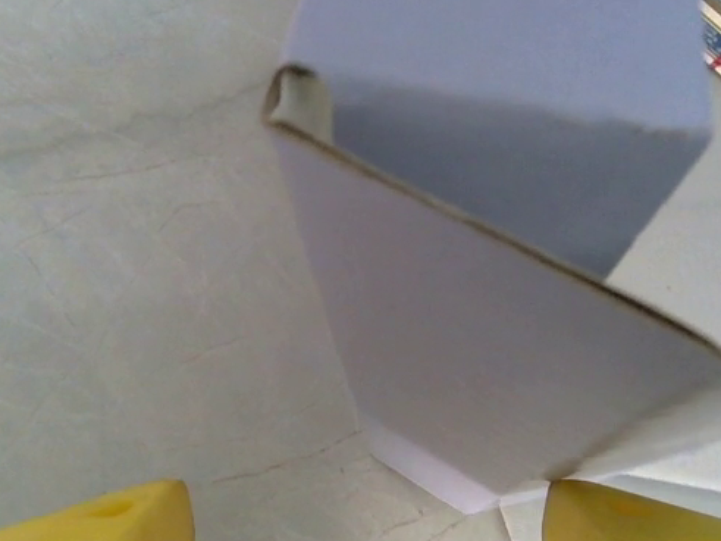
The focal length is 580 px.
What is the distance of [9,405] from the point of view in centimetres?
13.3

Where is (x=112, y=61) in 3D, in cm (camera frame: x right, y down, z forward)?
(-7.5, -6.3, 17.7)

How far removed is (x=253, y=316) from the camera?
15.7 cm

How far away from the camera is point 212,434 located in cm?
14.2

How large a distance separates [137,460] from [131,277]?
0.155ft

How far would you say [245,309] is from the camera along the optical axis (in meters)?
0.158

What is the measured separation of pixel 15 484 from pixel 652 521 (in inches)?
5.05

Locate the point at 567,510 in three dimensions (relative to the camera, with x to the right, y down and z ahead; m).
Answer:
(0.030, 0.035, 0.082)

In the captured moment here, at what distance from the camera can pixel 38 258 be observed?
0.148 metres

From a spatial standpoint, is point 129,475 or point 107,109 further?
point 107,109

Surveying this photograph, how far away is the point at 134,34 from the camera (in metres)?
0.183

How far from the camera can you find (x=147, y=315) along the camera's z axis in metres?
0.149

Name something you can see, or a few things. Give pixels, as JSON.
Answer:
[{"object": "box", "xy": [489, 337]}]

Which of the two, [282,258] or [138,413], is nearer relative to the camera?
[138,413]

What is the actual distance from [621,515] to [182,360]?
0.357 feet

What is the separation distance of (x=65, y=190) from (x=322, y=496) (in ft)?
0.349

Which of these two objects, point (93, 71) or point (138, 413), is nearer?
point (138, 413)

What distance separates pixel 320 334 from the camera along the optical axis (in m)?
0.161
